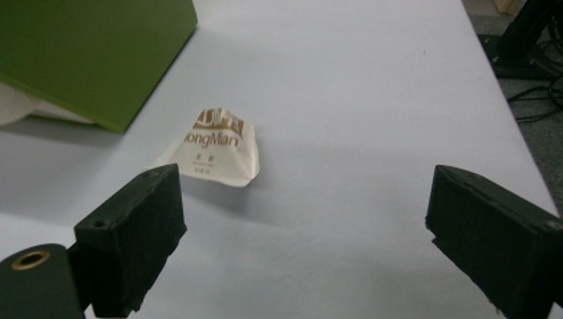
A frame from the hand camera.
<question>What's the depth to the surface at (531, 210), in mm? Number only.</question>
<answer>65</answer>
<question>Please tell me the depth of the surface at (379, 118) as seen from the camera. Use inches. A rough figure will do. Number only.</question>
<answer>7</answer>
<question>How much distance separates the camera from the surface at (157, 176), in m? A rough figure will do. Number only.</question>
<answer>0.08</answer>
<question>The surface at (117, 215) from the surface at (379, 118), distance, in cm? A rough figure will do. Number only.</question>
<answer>14</answer>
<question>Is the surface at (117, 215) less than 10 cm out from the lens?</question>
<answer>yes</answer>
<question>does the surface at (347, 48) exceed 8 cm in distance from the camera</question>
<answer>yes</answer>
